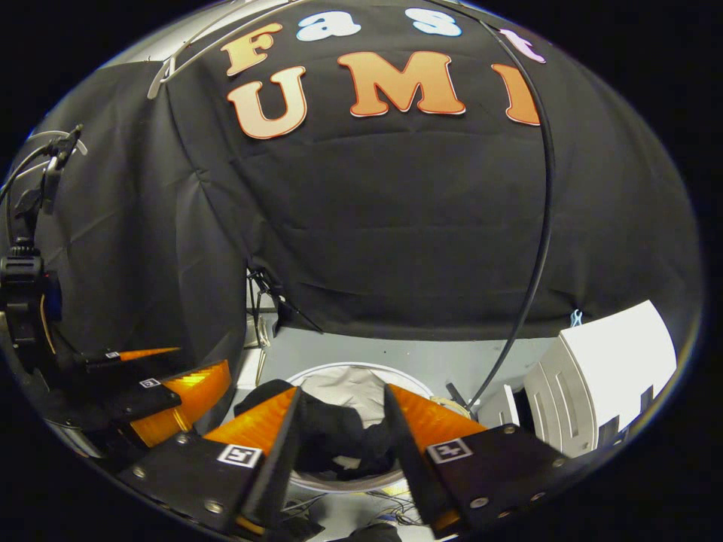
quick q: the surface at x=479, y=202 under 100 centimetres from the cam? Yes
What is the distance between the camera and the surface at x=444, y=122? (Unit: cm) Roughly 53.0 centimetres from the viewpoint.
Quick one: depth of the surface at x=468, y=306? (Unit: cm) It's about 87.0 centimetres away.
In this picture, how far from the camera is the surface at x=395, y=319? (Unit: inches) It's about 38.6 inches away.
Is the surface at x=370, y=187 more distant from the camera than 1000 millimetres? No
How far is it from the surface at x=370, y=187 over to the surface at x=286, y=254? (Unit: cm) Roughly 45.4 centimetres in a straight line.
